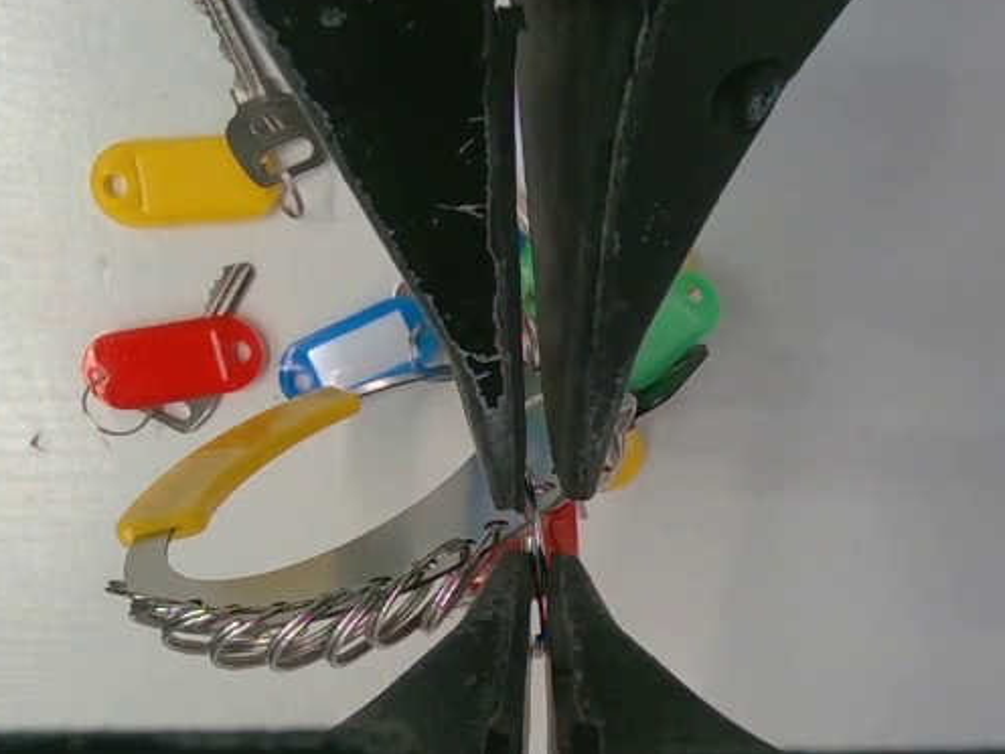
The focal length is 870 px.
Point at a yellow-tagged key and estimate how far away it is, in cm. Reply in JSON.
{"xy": [167, 181], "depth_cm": 23.2}
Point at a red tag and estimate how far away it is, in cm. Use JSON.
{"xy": [179, 361], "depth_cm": 24.4}
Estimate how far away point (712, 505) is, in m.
0.290
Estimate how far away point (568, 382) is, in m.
0.124
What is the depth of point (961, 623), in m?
0.320
